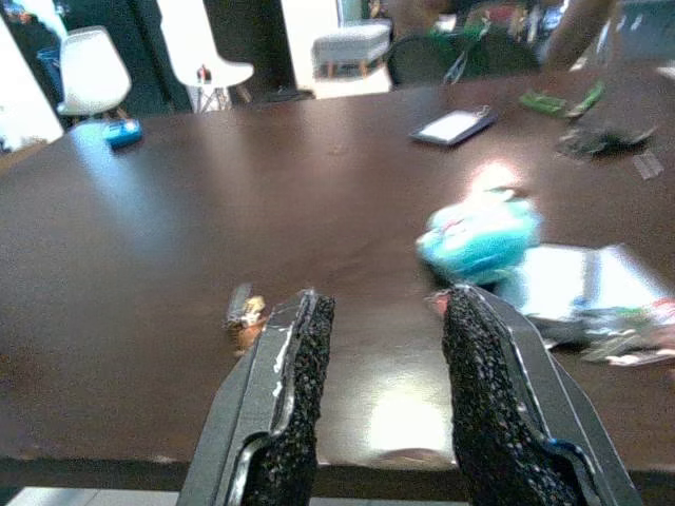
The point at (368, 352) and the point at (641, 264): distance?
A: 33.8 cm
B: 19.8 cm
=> B
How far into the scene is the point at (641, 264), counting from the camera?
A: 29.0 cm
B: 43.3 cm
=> A
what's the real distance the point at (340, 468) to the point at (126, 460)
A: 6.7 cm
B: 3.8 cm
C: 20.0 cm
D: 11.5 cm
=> D
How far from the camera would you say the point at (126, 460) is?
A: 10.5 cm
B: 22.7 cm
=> B
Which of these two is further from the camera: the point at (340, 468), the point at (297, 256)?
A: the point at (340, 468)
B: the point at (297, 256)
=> B
